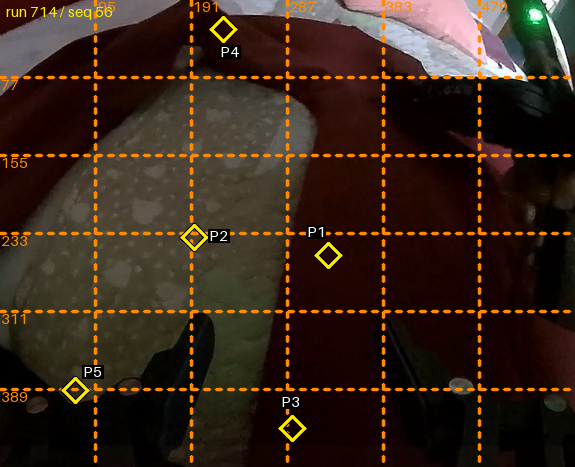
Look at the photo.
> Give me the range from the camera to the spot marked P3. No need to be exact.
Approximately 5 inches.
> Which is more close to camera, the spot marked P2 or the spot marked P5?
The spot marked P5.
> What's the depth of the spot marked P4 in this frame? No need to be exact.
Approximately 8 inches.
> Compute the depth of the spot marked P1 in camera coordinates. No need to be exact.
Approximately 7 inches.
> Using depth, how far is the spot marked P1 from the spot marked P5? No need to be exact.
Approximately 6 inches.
